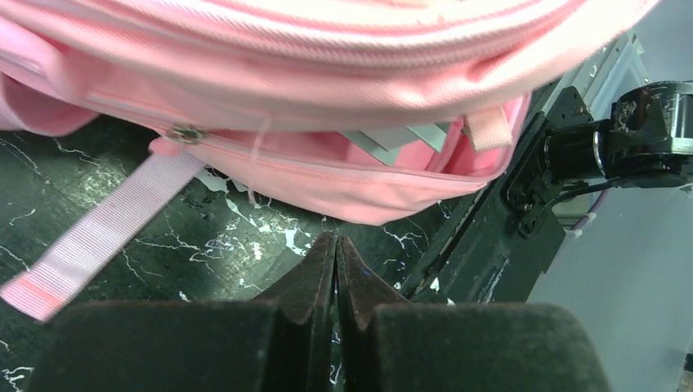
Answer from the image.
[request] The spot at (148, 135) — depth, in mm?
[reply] 222
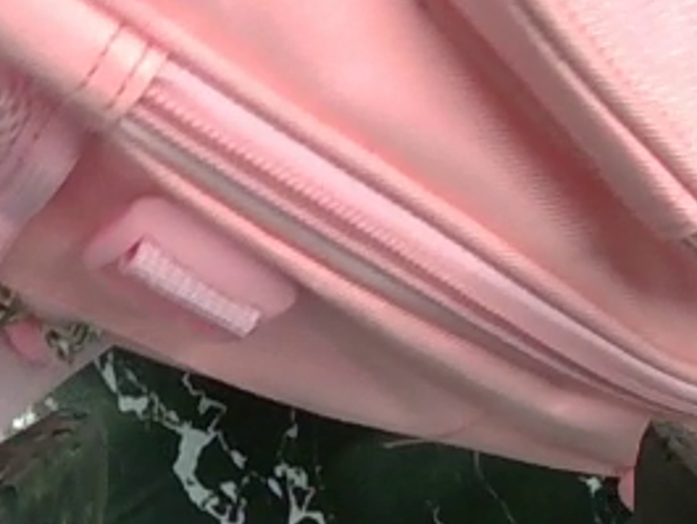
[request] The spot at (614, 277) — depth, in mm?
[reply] 211
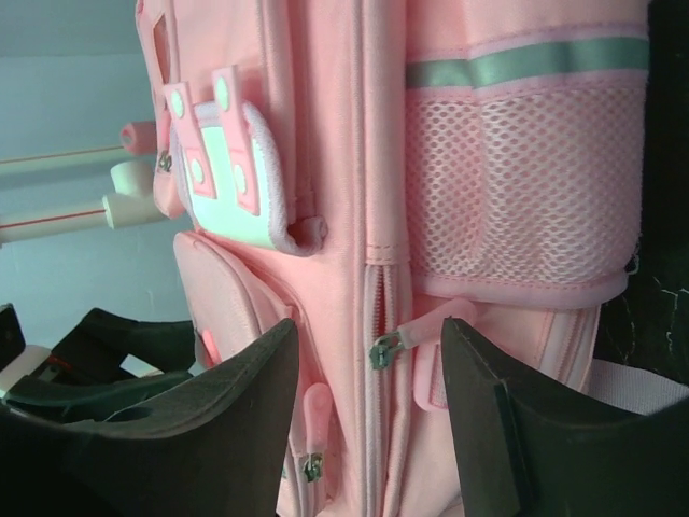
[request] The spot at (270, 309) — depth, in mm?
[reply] 204
